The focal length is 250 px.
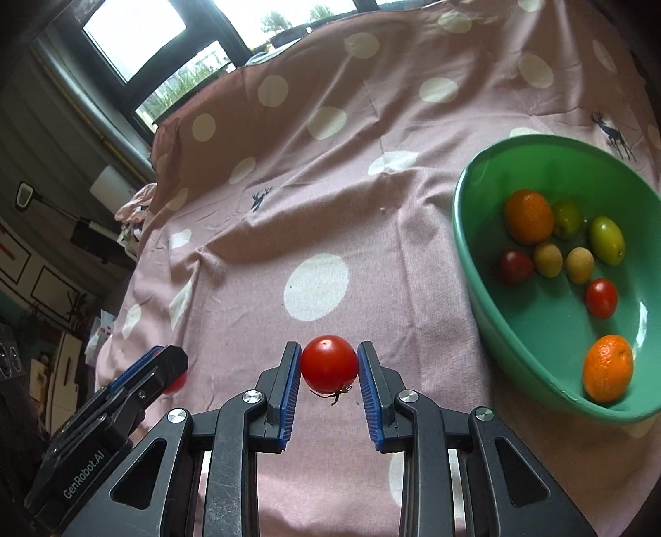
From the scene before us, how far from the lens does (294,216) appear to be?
0.871 feet

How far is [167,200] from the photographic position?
0.52 meters

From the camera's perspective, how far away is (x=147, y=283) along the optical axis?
39.0 cm

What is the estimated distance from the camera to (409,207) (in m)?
0.20

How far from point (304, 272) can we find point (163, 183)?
1.731 feet

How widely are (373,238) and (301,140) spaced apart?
0.26m

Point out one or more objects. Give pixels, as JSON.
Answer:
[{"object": "bowl", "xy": [474, 264]}]

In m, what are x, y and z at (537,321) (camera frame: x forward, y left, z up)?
(0.135, -0.148, -0.027)

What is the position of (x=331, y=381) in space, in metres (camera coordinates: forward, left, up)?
(0.108, -0.001, -0.043)

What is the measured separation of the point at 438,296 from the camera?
15.5cm

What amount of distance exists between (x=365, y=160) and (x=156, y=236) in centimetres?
48.4

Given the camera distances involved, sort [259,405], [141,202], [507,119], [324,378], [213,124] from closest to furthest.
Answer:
[259,405]
[324,378]
[507,119]
[213,124]
[141,202]

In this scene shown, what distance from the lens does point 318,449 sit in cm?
15.8

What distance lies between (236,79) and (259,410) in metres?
0.59

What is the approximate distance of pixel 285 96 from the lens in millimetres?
398

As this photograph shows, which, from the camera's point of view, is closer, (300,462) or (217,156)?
(300,462)

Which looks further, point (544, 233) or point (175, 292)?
point (175, 292)

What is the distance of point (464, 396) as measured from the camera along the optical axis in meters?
0.12
